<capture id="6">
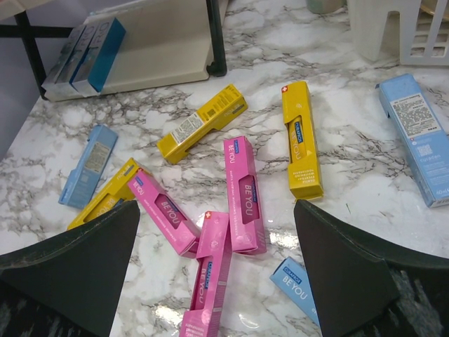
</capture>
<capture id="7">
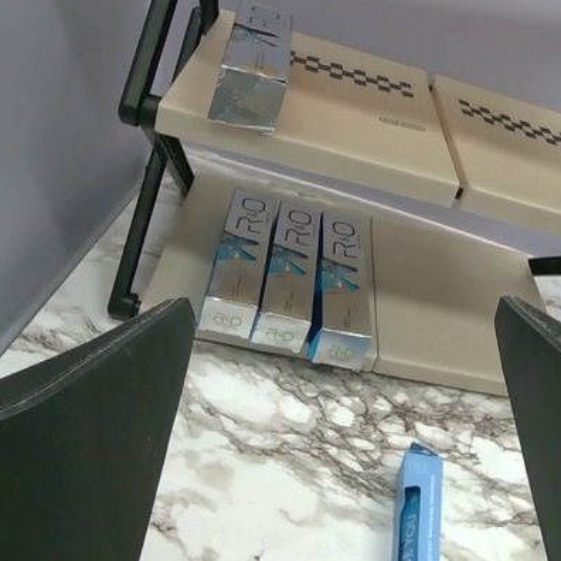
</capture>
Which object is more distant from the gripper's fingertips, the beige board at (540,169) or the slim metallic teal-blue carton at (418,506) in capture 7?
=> beige board
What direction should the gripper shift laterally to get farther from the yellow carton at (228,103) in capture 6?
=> left
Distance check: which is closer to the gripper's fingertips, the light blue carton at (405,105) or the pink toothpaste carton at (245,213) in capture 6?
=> pink toothpaste carton
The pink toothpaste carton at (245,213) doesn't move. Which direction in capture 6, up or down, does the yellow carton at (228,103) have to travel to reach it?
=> down
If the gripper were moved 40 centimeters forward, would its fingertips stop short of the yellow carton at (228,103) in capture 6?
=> nope
